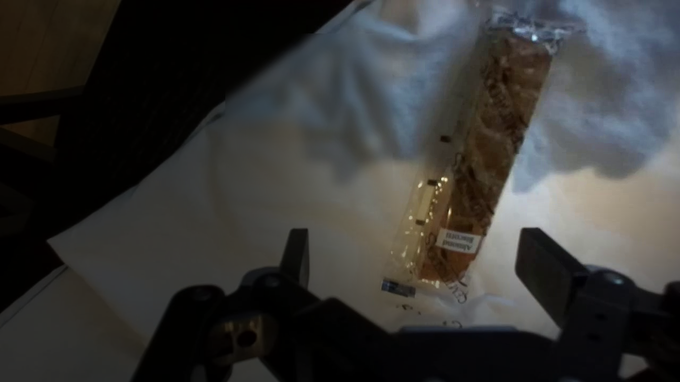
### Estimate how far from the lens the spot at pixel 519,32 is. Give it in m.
0.17

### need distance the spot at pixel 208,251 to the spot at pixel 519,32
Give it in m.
0.19

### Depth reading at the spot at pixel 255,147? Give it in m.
0.20

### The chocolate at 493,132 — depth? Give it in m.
0.18

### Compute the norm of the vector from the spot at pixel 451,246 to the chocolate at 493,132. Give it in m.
0.06

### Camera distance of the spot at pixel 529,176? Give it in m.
0.19

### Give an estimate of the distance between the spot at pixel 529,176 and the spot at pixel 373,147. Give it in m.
0.08

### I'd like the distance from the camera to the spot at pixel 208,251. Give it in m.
0.23

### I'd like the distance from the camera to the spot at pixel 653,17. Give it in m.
0.16

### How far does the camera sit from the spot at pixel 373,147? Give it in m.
0.20

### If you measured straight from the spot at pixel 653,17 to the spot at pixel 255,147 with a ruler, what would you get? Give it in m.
0.18

